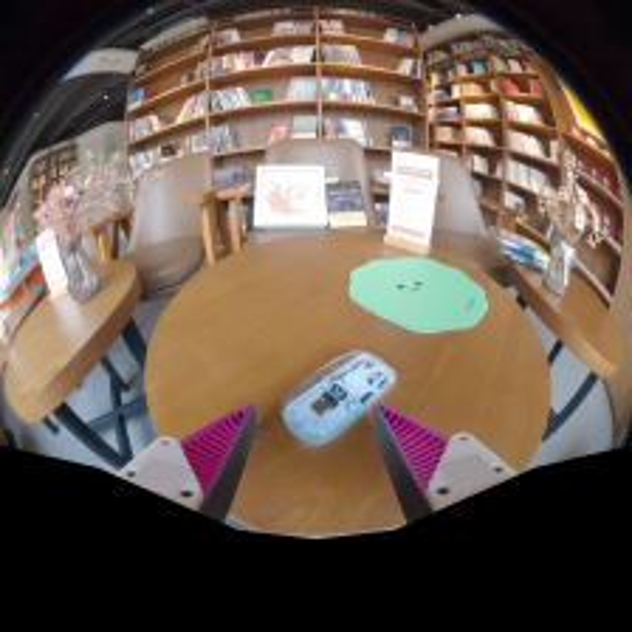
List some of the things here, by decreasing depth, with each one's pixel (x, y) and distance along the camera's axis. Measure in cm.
book: [275, 131]; 164.8 cm
book: [402, 136]; 159.7 cm
brown leather chair: [458, 229]; 105.9 cm
brown leather chair: [345, 159]; 96.0 cm
book: [345, 201]; 95.1 cm
white framed picture: [289, 196]; 94.5 cm
brown leather chair: [165, 244]; 93.1 cm
white sign stand: [413, 196]; 45.4 cm
green mouse pad: [418, 294]; 36.3 cm
wooden side table: [246, 328]; 30.2 cm

